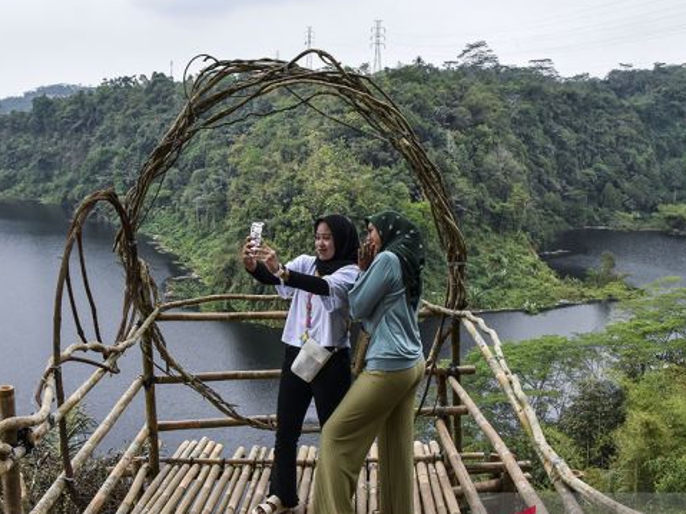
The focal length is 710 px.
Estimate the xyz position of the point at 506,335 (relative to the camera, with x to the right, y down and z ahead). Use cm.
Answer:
(536, 258, 2370)

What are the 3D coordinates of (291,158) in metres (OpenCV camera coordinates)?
(-2.30, -4.39, 31.29)

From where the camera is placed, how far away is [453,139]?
34.5 metres

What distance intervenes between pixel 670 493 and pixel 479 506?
30.7 feet

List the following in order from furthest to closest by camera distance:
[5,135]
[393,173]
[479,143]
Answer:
1. [5,135]
2. [479,143]
3. [393,173]

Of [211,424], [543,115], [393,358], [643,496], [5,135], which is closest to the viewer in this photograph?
[393,358]

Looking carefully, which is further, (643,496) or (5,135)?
(5,135)

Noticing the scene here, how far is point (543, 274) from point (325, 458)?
92.4 feet

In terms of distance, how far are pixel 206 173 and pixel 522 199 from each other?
626 inches

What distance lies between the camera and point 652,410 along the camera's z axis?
1320 cm

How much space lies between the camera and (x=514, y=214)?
33.4 m

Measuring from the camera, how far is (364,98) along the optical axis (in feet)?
9.09

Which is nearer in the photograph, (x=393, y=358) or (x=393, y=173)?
(x=393, y=358)

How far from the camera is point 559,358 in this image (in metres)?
17.5

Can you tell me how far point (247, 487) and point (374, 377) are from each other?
3.22ft

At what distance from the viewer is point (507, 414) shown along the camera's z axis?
1641cm

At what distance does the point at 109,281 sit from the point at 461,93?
67.4 ft

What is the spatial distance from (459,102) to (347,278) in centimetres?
3596

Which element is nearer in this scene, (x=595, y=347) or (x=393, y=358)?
(x=393, y=358)

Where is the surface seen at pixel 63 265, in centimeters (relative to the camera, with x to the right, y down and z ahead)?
(-86, 3, 214)

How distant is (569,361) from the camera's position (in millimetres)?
17542

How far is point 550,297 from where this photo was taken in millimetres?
27290

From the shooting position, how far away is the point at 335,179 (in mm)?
27468
